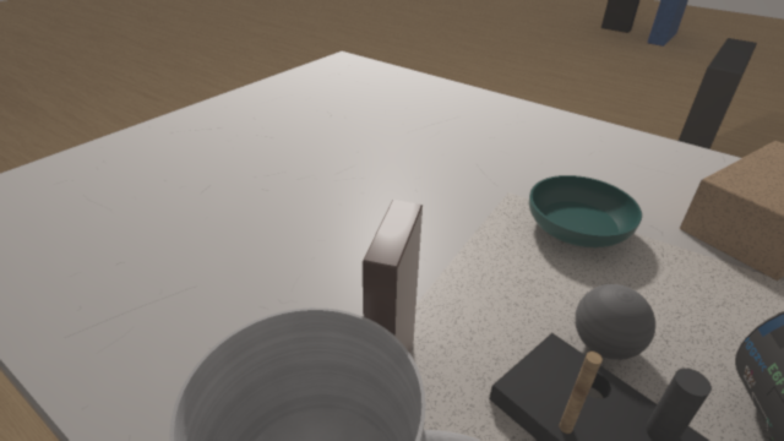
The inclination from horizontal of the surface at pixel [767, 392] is 89°.
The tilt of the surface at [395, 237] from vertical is 90°.
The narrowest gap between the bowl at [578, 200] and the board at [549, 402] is 89mm.
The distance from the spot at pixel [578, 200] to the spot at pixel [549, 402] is 210mm.
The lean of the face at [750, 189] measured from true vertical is 90°.
